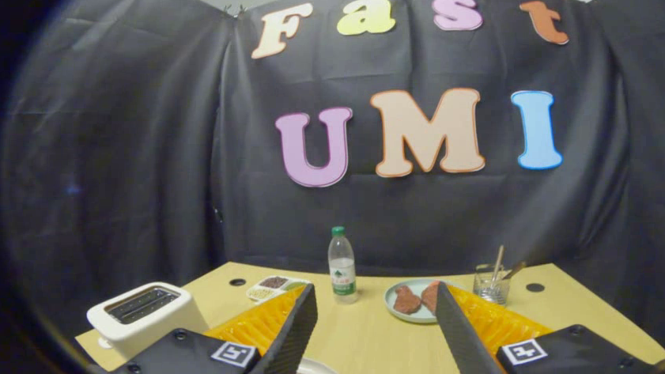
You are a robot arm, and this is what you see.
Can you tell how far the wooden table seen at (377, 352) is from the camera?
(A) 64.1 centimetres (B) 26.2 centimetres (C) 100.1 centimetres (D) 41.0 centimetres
(D)

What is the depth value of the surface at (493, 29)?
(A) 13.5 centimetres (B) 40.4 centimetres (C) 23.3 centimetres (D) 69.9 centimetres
(D)

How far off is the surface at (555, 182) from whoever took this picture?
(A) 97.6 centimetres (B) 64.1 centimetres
(B)

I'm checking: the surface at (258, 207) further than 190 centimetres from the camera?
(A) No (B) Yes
(A)

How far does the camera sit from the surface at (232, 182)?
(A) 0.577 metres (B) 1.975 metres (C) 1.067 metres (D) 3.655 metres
(C)

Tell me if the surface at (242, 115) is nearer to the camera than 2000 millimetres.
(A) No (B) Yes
(B)

